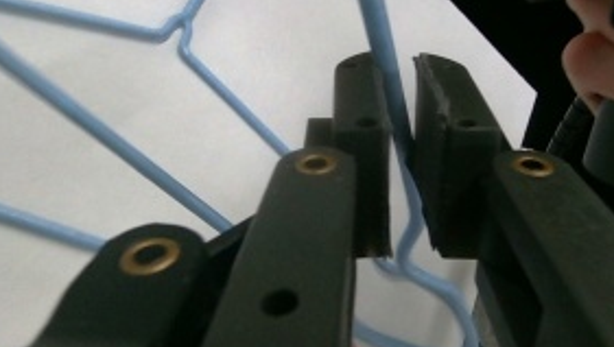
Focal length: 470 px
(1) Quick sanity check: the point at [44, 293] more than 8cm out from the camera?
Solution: Yes.
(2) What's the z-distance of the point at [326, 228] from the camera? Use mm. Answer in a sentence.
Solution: From the lens, the point at [326, 228] is about 64mm away.
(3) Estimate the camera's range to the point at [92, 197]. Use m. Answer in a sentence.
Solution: From the lens, the point at [92, 197] is about 0.183m away.
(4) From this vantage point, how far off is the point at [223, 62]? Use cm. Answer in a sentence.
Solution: The point at [223, 62] lies at roughly 24.1cm from the camera.
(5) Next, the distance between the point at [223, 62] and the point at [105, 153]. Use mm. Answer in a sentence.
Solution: The real-world distance between the point at [223, 62] and the point at [105, 153] is approximately 77mm.
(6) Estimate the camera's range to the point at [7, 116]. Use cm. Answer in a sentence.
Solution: The point at [7, 116] appears at a camera distance of 17.9cm.
